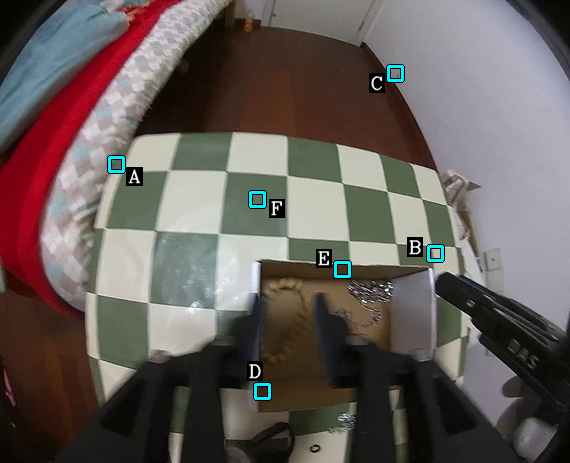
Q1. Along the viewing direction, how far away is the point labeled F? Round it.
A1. 24 cm.

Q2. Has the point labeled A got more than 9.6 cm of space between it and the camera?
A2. Yes.

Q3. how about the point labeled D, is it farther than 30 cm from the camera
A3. No.

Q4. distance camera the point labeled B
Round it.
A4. 28 cm.

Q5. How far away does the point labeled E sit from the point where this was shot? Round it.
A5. 18 cm.

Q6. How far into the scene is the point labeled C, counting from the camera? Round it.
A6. 105 cm.

